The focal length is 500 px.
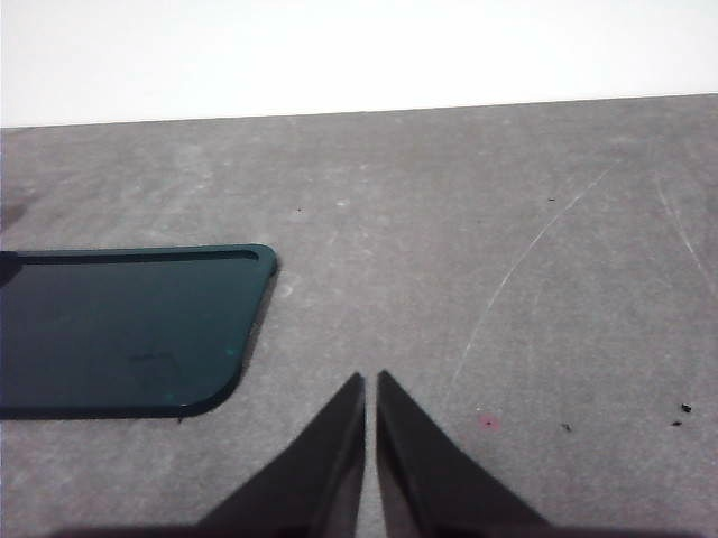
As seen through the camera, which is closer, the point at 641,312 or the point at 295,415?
the point at 295,415

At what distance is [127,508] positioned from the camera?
8.85 inches

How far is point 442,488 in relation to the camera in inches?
2.90

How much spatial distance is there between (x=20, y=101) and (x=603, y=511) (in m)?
0.820

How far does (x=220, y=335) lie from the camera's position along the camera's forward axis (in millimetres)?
313

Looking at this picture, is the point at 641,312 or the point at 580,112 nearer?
the point at 641,312

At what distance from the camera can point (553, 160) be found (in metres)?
0.519

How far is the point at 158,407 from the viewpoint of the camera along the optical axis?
0.265m

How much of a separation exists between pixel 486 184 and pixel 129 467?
0.373 metres

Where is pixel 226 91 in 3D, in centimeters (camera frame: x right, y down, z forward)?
(-18.9, -23.6, 67.8)

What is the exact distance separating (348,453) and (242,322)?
9.51 inches

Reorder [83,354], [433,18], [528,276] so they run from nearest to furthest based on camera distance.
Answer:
[83,354] → [528,276] → [433,18]

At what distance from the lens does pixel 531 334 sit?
0.303m

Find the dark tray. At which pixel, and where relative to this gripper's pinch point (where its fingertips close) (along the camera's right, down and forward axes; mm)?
[125, 331], offset (-155, 11, 200)

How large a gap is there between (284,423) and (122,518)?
80mm

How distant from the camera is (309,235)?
419 mm

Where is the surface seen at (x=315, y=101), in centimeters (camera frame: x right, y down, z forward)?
(-7.0, -22.4, 68.1)

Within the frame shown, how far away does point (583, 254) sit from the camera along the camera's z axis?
37.1 centimetres
